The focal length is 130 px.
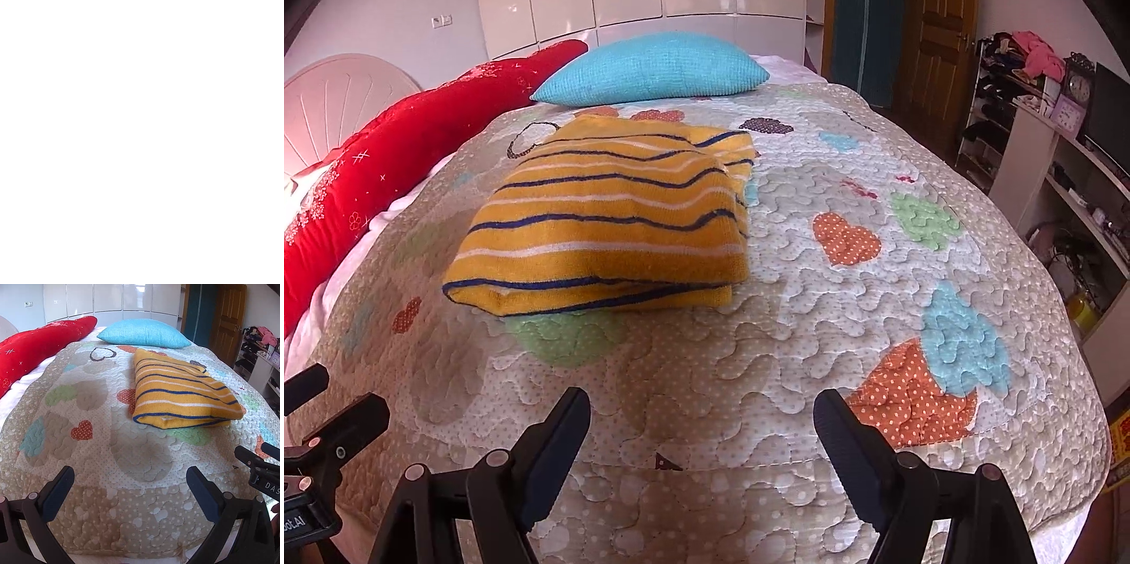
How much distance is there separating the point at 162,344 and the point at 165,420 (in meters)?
0.50

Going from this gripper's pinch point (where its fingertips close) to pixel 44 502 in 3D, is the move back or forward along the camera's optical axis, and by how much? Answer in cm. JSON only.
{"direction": "back", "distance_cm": 7.7}

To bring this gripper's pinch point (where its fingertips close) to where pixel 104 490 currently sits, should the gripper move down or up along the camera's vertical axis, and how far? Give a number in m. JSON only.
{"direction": "down", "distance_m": 0.044}

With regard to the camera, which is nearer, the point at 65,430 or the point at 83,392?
the point at 65,430

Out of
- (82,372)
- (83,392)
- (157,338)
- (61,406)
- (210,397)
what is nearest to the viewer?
(210,397)

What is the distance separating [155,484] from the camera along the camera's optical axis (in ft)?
0.51

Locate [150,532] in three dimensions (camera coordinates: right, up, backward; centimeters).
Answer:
(1.5, -12.3, -11.3)

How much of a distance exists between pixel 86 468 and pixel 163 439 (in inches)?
4.88

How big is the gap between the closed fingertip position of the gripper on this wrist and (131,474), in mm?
45

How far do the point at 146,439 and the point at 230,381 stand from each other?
0.43 metres

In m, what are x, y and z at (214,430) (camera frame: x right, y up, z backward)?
(0.144, -0.011, -0.228)

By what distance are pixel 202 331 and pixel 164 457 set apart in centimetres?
340.9

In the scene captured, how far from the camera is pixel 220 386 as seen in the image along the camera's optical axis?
0.24 metres

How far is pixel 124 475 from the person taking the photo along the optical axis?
163 mm

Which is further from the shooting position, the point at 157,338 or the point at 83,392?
the point at 157,338

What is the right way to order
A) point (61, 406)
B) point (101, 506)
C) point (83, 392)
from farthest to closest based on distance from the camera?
point (83, 392)
point (61, 406)
point (101, 506)

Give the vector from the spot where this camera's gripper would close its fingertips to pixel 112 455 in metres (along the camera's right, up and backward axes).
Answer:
(-0.030, -0.006, -0.053)

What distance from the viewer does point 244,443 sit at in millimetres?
211

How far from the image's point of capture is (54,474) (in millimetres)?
150

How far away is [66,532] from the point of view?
9.8cm

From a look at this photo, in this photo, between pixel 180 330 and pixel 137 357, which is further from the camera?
pixel 180 330

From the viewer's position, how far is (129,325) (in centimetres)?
47.2

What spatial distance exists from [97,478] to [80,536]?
82mm

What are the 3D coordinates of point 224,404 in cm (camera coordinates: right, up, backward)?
(14.9, 3.5, -19.5)

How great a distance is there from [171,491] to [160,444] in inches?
2.92

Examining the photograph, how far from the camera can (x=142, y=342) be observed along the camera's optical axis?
1.739ft

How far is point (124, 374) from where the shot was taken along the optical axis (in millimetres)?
345
